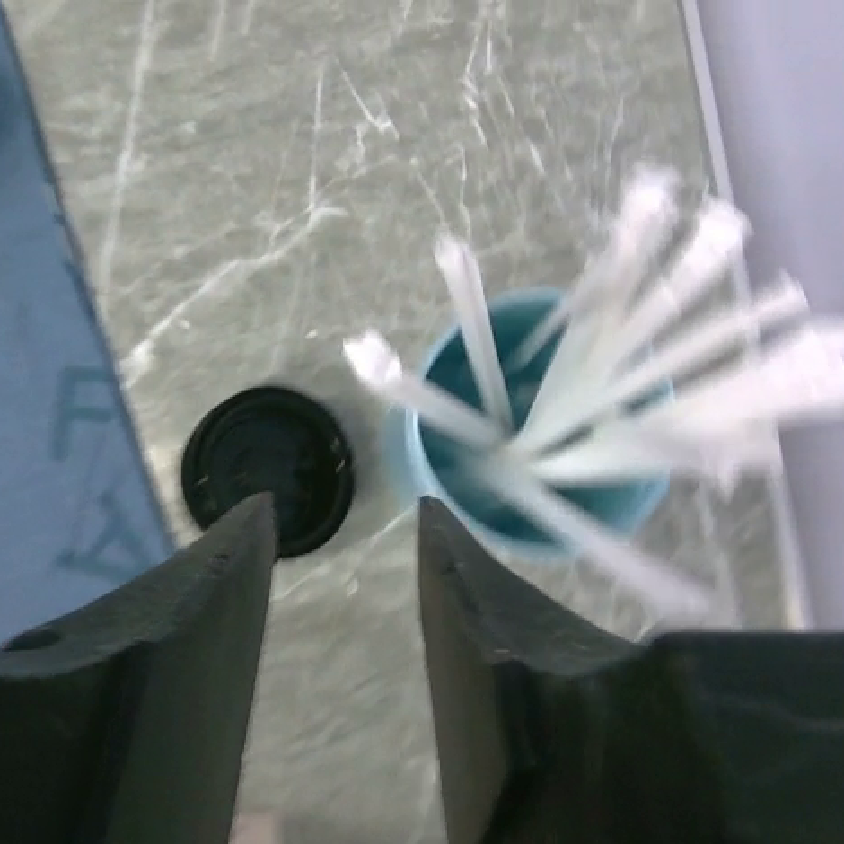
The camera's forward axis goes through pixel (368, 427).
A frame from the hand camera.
Identify the black lid and give its position relative to the camera as x, y, z in cm, using the axes x right, y down, z forward.
=> (-5.1, 0.7, 37.7)
